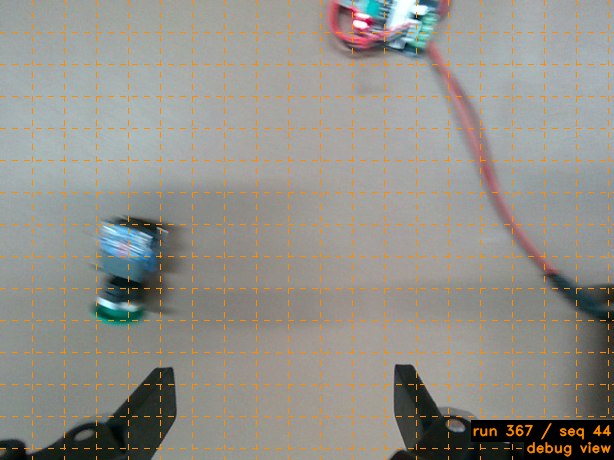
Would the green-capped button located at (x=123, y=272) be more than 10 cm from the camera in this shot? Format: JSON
{"estimate": true}

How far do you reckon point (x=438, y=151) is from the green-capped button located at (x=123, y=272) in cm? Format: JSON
{"estimate_cm": 24.7}

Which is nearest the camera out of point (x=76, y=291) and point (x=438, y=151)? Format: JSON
{"estimate": "point (x=438, y=151)"}

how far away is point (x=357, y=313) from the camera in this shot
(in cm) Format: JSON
{"estimate_cm": 29.9}

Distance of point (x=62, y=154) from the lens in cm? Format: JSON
{"estimate_cm": 28.5}

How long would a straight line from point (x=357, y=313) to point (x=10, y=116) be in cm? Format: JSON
{"estimate_cm": 30.8}

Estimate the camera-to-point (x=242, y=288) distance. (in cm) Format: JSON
{"estimate_cm": 30.1}

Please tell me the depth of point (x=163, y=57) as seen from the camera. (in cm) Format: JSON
{"estimate_cm": 26.4}

